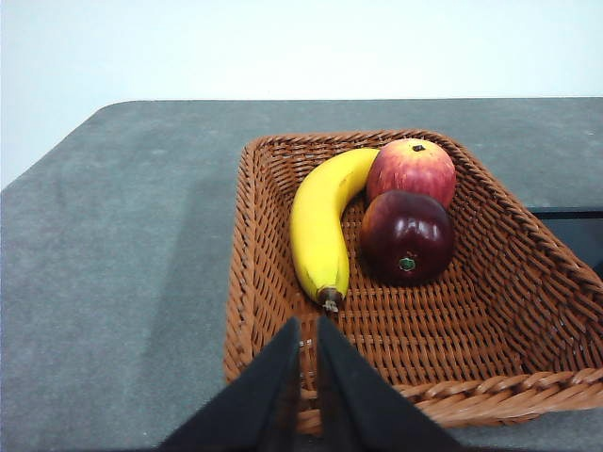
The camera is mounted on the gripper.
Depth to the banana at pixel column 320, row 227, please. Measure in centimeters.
approximately 29.4 cm
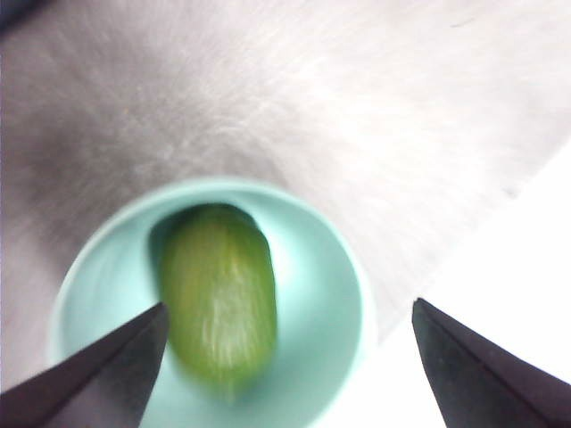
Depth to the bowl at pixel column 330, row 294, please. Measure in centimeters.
approximately 18.7 cm
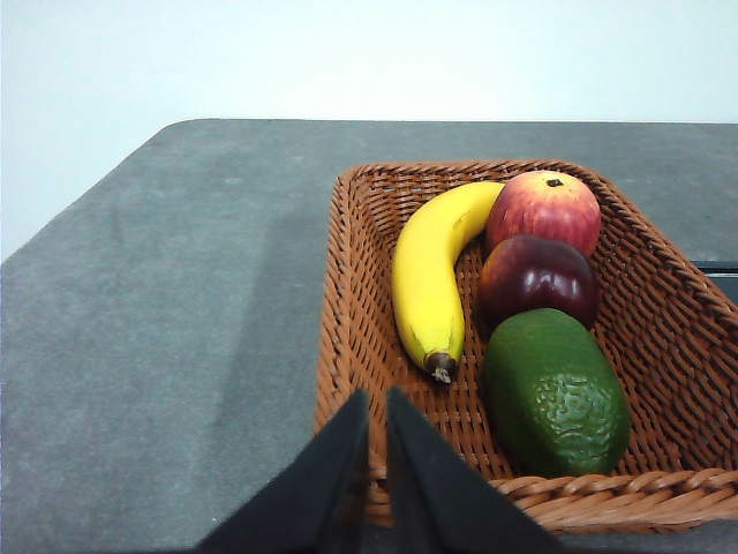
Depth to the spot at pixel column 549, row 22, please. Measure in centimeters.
approximately 64.5 cm
